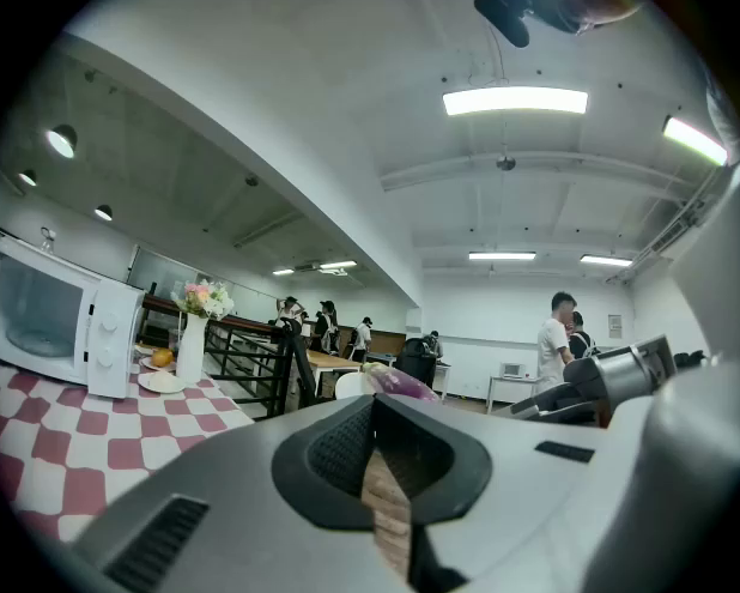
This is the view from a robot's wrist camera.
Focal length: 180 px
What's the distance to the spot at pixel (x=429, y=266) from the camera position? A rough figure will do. 4.37 metres
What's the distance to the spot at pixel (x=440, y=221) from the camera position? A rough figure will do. 3.07 metres
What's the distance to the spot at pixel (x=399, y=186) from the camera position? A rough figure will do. 2.40 metres
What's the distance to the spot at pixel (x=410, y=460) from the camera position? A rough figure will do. 0.07 metres
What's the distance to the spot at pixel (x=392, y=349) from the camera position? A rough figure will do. 4.58 metres
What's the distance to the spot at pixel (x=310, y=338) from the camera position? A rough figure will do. 2.61 metres
